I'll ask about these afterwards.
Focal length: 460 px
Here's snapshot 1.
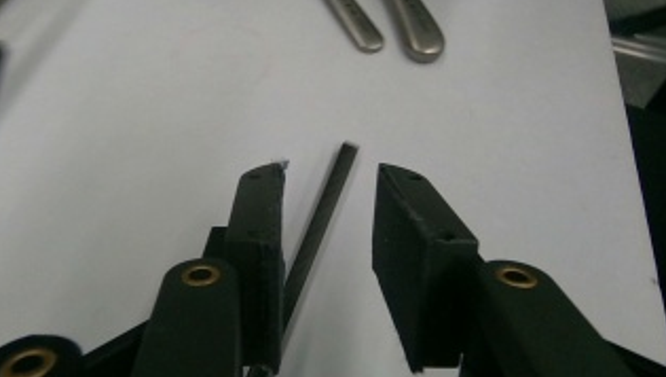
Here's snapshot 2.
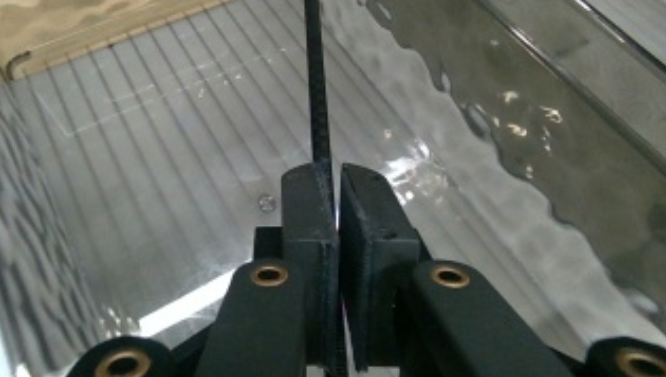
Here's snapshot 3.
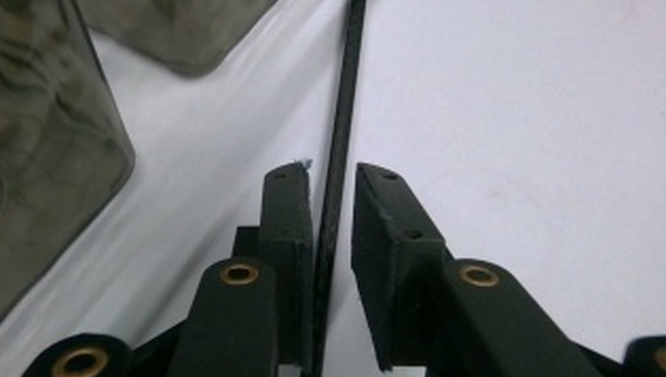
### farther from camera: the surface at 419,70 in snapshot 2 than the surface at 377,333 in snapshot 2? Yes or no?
Yes.

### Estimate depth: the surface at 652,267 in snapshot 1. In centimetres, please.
Depth: 16.8 cm.

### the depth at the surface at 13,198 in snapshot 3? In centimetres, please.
Maybe 8.7 cm.

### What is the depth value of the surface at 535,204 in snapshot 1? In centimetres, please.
Maybe 17.4 cm.

